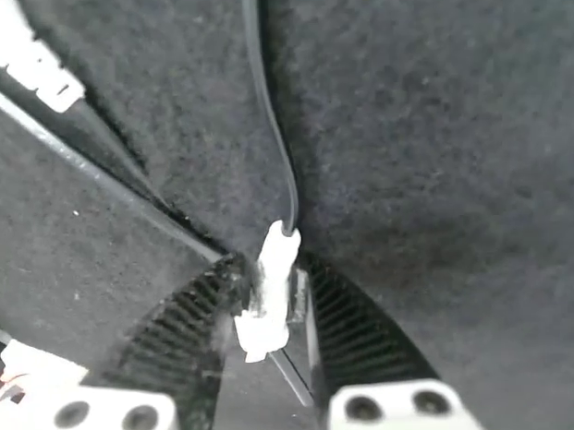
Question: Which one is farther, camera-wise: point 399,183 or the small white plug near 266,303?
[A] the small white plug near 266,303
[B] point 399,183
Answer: [A]

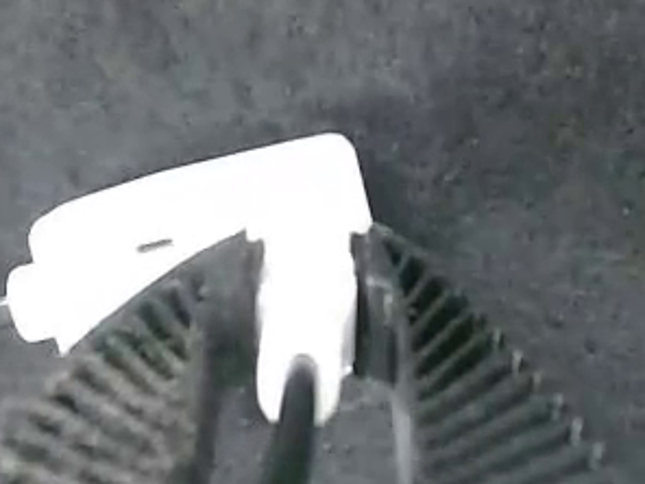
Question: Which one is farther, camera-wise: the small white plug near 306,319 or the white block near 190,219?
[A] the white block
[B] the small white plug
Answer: [A]

